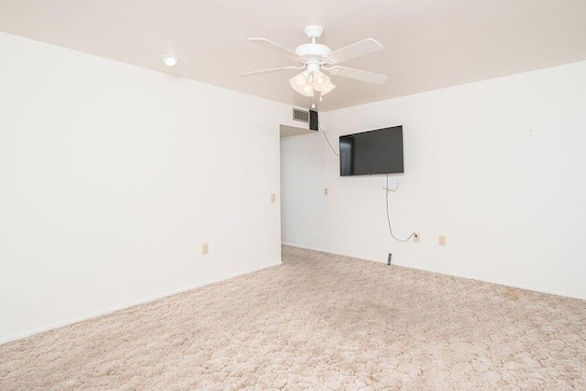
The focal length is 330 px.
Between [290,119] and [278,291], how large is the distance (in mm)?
2426

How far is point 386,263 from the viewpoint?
14.5 feet

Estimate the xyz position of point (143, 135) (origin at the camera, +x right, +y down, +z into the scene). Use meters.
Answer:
(-1.43, -0.58, 3.30)

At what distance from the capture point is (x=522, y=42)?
2543 mm

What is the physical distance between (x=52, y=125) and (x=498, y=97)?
415 cm

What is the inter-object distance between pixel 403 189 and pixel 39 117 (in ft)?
12.3

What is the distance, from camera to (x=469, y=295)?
3.16 metres

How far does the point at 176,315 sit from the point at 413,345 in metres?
1.96

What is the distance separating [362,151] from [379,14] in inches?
95.4

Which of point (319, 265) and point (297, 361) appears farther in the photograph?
point (319, 265)

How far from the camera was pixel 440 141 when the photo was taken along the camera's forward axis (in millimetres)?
3892

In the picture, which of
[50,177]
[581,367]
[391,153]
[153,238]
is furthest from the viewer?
[391,153]

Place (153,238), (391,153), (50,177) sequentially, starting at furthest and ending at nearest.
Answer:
(391,153) > (153,238) > (50,177)

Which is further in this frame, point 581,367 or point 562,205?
point 562,205

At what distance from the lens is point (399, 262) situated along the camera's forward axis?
170 inches

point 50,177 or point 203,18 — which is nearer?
point 203,18

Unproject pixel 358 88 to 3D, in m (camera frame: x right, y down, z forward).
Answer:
(0.76, -1.24, 3.85)

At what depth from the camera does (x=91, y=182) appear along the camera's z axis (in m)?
2.96

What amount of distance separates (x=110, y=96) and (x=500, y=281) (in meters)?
4.27

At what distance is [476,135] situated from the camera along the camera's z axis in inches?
141

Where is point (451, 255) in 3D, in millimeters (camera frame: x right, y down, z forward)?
(1880, 713, 3824)

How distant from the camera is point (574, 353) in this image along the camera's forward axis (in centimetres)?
206

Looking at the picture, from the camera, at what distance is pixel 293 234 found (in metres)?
5.78
